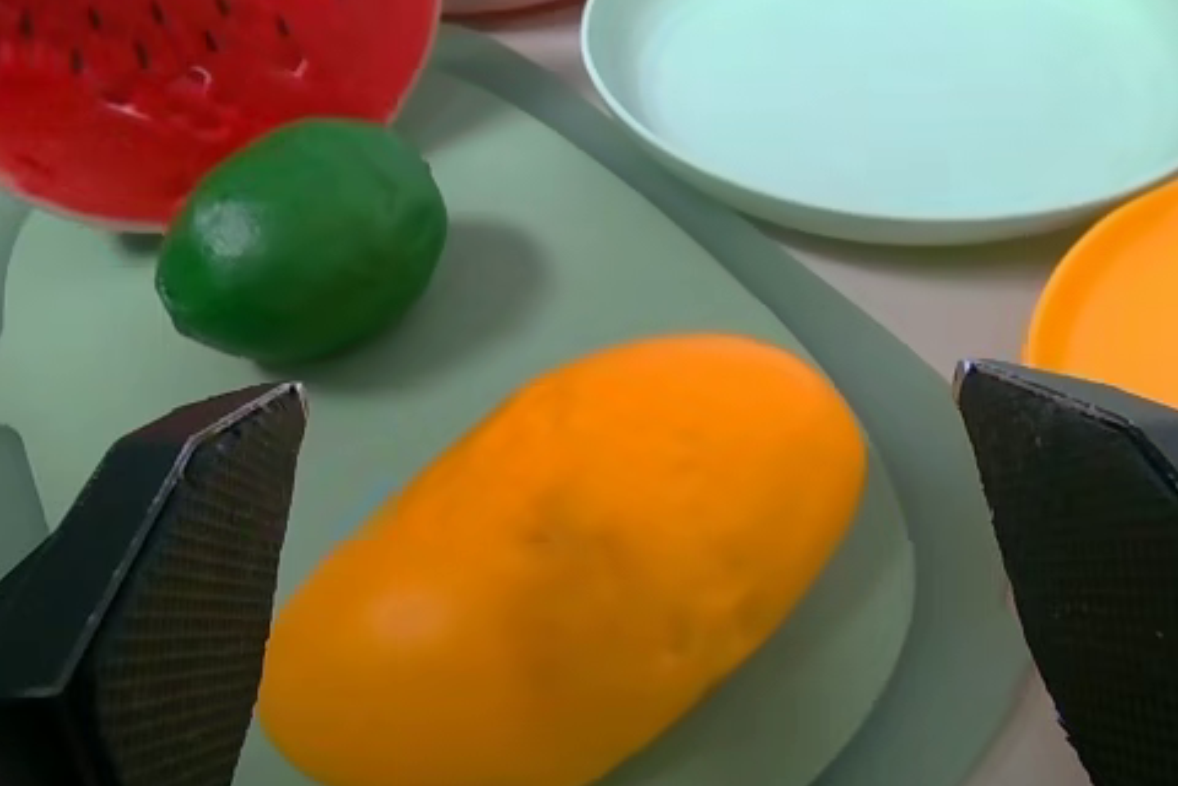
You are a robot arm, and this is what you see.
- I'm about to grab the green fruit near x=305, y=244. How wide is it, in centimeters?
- 6.7 cm
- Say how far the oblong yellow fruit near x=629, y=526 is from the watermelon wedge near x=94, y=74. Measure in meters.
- 0.190 m
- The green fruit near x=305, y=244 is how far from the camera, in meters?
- 0.215 m
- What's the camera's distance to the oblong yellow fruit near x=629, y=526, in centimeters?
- 15.0 cm
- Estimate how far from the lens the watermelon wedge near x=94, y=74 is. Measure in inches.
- 9.8 in
